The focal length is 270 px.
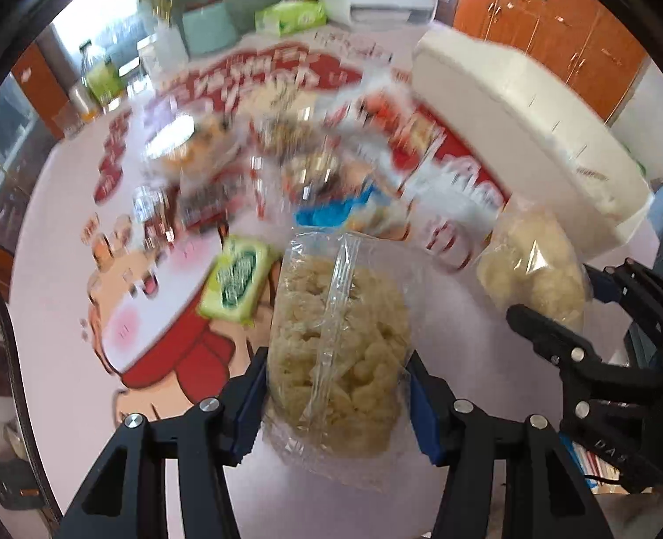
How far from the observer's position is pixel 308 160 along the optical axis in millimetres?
203

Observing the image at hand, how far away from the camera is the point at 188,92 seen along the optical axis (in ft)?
1.072

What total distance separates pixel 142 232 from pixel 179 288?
0.225ft

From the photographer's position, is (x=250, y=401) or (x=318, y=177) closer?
(x=250, y=401)

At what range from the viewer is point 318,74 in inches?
12.53

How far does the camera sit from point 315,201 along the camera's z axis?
0.203 m

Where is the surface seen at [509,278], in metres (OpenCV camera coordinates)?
(0.100, 0.004, 0.128)

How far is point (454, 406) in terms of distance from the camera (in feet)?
0.229

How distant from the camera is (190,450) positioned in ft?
0.165

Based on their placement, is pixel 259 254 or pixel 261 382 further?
pixel 259 254

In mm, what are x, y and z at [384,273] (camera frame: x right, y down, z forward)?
(21, 2, 108)

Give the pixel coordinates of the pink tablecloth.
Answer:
(71,234)

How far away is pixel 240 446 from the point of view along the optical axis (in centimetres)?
6.3

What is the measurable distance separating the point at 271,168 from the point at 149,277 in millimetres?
151

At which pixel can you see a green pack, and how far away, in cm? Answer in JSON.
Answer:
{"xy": [238, 282], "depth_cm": 17.8}

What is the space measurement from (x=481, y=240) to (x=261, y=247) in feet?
0.593

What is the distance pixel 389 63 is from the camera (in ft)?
1.110

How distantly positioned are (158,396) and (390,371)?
0.182 meters
